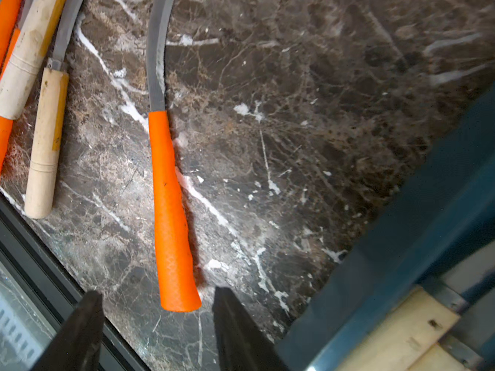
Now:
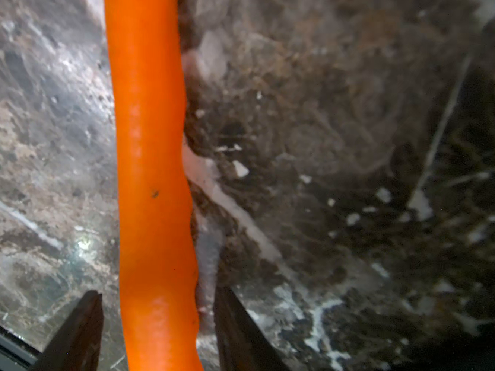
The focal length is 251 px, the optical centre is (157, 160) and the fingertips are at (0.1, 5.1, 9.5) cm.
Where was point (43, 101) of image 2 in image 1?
[128, 160]
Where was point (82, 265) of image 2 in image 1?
[138, 241]
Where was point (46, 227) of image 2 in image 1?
[123, 219]
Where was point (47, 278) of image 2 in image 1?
[121, 253]
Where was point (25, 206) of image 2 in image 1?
[115, 208]
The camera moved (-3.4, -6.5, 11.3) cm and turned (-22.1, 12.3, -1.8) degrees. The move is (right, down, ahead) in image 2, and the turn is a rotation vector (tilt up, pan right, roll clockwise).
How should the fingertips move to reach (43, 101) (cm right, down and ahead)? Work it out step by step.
Match in image 1: (128, 160)
Lens distortion: small, but non-square pixels can throw off triangulation
Estimated depth ≈ 7.8 cm
Right of the camera = (x − centre x) × depth ÷ focal length = (43 − 157) × 7.8 ÷ 251 = -3.5 cm
Down from the camera = (y − centre y) × depth ÷ focal length = (101 − 160) × 7.8 ÷ 251 = -1.8 cm
Offset = (right, down, depth) − fingertips = (-3.5, -1.8, 7.8) − (0.1, 5.1, 9.5) = (-3.6, -6.9, -1.7) cm
Between the fingers? no
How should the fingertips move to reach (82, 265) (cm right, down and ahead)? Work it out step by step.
Match in image 1: (138, 241)
Lens distortion: small
Without the rotation = (138, 241) rotated by (22.1, -12.3, 1.8) degrees = (83, 141)
Parallax in y = 141 − 265 = -124 px
Pixels from centre = 141 − 160 = -19 px
Depth = (focal length × move down − pixels from centre × move ahead) ÷ parallax = (251 × (-6.5) − (-19) × 11.3) ÷ (-124) = (-1631.5 − (-214.7)) ÷ (-124) = -1416.8 ÷ (-124) = 11.4 cm
Right of the camera ≈ -3.5 cm
Down from the camera ≈ 4.5 cm
Offset = (right, down, depth) − fingertips = (-3.5, 4.5, 11.4) − (0.1, 5.1, 9.5) = (-3.6, -0.6, 1.9) cm
Between the fingers? no
